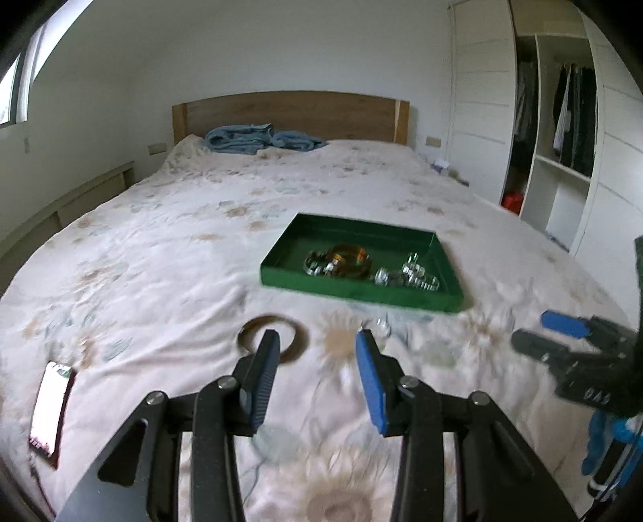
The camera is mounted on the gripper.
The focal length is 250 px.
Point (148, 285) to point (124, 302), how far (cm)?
~5.4 cm

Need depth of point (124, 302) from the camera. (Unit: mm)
306 mm from the camera.

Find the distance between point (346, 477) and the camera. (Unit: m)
About 0.152 m from the camera.

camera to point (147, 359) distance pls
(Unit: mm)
The depth is 230 mm.

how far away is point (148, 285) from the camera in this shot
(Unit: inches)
The camera is 13.6 in from point (148, 285).

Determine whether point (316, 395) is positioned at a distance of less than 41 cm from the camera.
yes

